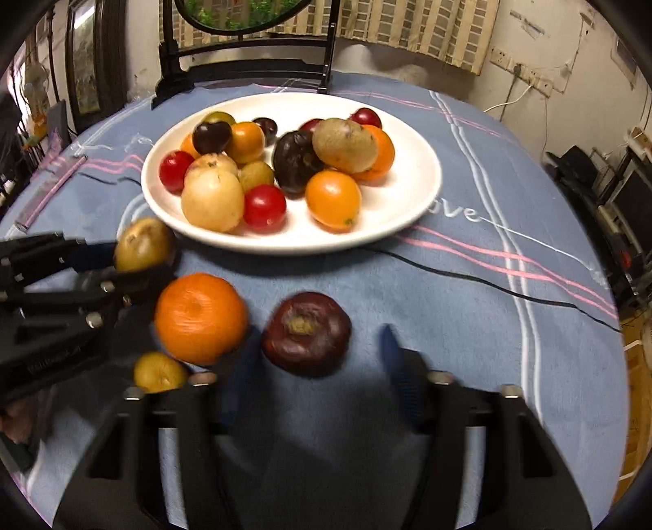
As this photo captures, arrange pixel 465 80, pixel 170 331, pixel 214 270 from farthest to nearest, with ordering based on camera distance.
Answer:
pixel 465 80 > pixel 214 270 > pixel 170 331

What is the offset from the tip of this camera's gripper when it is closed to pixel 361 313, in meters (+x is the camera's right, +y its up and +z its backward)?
(0.020, 0.011, -0.004)

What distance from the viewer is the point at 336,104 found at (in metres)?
0.256

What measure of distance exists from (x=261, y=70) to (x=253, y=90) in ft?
0.169

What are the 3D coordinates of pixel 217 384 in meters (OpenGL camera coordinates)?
(-0.037, -0.041, -0.075)

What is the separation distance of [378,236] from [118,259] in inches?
5.86

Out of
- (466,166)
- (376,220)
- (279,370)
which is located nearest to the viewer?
(279,370)

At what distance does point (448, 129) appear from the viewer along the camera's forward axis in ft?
0.971

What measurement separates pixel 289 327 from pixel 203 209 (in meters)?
0.075

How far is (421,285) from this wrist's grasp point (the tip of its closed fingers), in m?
0.067

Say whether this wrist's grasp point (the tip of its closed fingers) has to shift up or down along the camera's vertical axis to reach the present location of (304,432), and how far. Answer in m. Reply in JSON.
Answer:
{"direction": "down", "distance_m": 0.039}

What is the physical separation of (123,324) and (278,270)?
10.7 cm

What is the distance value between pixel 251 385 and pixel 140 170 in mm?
227

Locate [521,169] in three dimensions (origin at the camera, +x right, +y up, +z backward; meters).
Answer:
(0.293, 0.142, -0.262)

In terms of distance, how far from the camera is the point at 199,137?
14.9 cm

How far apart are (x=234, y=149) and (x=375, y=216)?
0.122 m

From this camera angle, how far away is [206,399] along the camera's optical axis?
2.64 inches

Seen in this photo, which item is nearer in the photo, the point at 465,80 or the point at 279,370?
the point at 279,370

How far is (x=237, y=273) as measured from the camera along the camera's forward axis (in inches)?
5.63

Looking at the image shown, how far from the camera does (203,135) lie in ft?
0.487

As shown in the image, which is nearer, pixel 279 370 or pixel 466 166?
pixel 279 370

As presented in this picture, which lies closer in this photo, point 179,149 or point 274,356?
point 274,356

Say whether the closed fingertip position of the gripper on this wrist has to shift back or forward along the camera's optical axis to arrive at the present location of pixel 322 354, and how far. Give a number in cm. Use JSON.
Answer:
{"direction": "back", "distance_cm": 2.5}

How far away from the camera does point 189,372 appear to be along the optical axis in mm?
104

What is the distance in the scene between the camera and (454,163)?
0.773 ft

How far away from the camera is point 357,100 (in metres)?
0.337

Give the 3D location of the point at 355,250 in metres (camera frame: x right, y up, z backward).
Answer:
(0.020, 0.010, -0.157)
